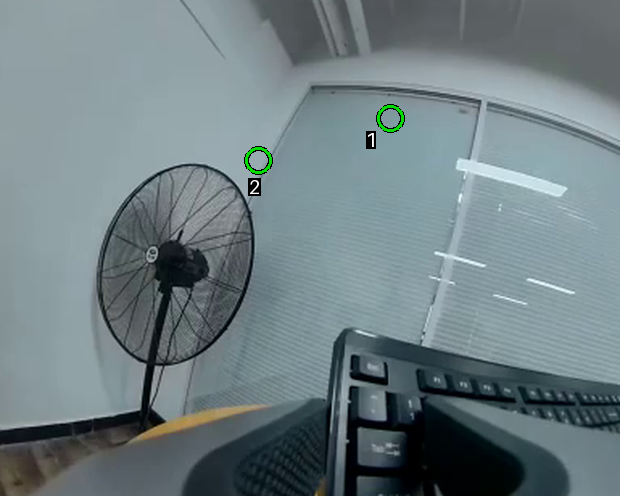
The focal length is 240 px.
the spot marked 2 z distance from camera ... 5 ft
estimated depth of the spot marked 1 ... 4 ft
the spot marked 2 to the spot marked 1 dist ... 3 ft
